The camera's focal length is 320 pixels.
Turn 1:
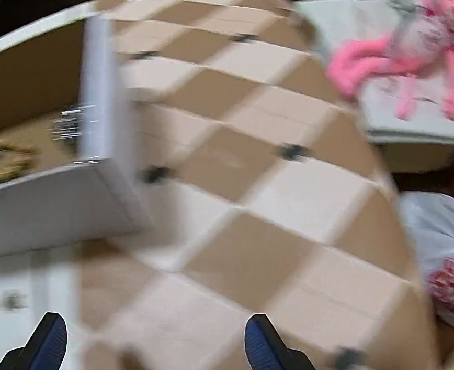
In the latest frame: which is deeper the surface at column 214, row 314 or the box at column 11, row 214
That's the surface at column 214, row 314.
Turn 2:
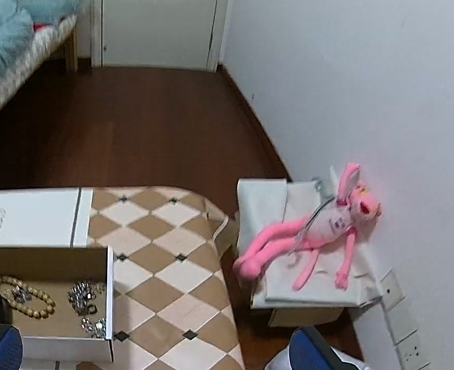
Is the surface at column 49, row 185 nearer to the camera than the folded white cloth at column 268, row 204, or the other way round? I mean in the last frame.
Should be the folded white cloth at column 268, row 204.
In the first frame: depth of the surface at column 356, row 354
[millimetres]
137 mm or so.
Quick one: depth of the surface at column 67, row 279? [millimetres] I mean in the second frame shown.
370 mm from the camera.
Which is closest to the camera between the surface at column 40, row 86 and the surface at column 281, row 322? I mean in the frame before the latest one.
The nearer one is the surface at column 281, row 322.
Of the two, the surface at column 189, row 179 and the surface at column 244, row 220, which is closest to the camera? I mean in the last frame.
It looks like the surface at column 244, row 220 is nearer.
